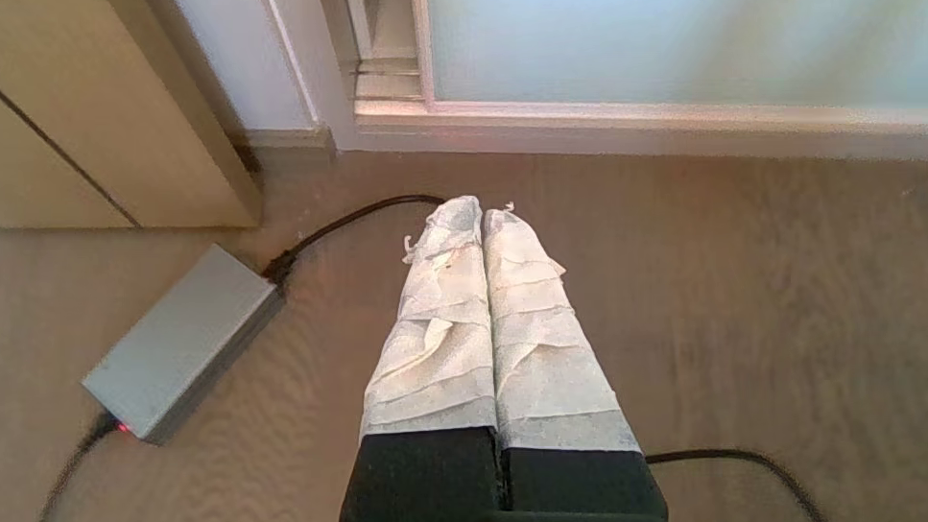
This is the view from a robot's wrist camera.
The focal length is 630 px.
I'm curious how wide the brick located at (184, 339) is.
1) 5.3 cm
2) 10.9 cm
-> 2)
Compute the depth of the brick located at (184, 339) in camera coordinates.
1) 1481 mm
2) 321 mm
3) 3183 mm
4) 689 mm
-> 4)
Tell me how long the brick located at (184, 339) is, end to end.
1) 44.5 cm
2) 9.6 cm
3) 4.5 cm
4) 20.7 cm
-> 4)
